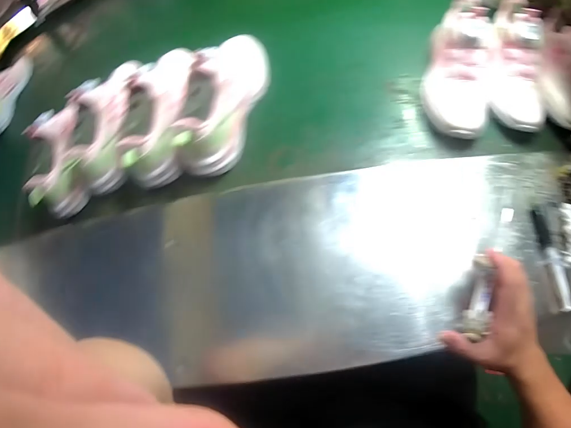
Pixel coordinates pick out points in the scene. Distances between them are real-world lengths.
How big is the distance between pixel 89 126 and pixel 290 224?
0.32 m

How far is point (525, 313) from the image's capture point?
28.3 cm

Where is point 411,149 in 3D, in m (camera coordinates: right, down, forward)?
(0.170, -0.091, 0.450)

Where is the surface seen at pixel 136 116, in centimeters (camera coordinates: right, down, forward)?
(-20.0, -12.9, 41.8)

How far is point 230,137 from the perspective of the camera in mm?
464

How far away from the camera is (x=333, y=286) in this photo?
15.06 inches

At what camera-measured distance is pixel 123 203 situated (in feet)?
1.66

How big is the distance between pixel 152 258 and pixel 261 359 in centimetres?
19.7

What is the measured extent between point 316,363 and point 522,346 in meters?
0.23

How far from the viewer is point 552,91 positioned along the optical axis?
401mm

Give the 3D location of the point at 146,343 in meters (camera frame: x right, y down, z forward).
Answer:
(-0.184, 0.157, 0.398)

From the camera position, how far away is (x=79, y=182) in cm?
48.2

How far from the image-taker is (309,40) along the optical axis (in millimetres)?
572

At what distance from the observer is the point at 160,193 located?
0.50 m

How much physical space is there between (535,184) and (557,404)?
0.29m

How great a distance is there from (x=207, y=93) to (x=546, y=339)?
982mm

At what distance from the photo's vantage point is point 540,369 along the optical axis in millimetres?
271
